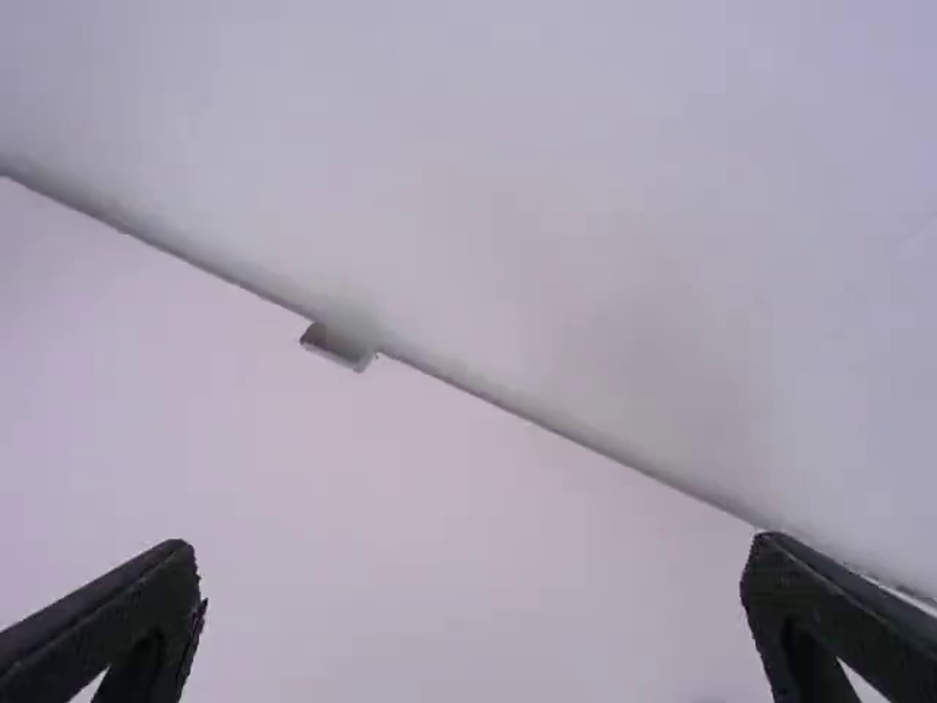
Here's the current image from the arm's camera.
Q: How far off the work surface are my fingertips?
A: 318 millimetres.
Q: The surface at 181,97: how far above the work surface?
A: 147 millimetres.
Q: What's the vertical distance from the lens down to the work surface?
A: 409 millimetres.
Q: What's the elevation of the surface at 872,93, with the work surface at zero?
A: 330 millimetres.
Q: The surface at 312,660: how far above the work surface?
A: 0 millimetres.
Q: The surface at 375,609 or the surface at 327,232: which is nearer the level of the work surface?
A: The surface at 375,609.
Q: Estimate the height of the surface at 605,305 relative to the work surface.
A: 138 millimetres.
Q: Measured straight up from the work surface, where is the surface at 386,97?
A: 217 millimetres.
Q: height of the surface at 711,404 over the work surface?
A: 93 millimetres.
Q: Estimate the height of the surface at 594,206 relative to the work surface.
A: 207 millimetres.
